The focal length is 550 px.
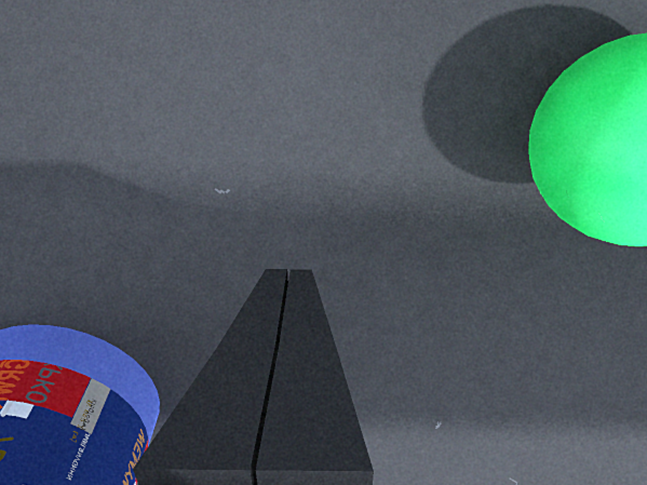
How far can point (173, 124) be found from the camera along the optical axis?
0.444 feet

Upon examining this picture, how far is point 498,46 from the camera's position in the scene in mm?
123

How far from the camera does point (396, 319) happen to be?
0.562ft

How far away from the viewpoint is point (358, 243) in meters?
0.155

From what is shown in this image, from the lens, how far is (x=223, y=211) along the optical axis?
0.490 ft

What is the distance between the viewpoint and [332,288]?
0.540 feet

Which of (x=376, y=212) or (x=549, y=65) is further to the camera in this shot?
(x=376, y=212)

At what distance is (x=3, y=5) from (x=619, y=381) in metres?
0.209

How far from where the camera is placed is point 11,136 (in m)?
0.138

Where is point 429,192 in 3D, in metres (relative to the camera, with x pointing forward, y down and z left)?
(0.145, -0.013, -0.028)

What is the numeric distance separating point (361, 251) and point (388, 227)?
11mm

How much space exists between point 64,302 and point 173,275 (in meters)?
0.037

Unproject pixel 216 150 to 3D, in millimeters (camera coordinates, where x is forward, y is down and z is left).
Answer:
(139, -23, 27)

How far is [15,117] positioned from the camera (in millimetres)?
135

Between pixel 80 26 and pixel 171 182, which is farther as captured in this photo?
pixel 171 182

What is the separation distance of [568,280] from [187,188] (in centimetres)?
11.3

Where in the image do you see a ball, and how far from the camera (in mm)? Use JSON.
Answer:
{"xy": [608, 142], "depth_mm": 98}
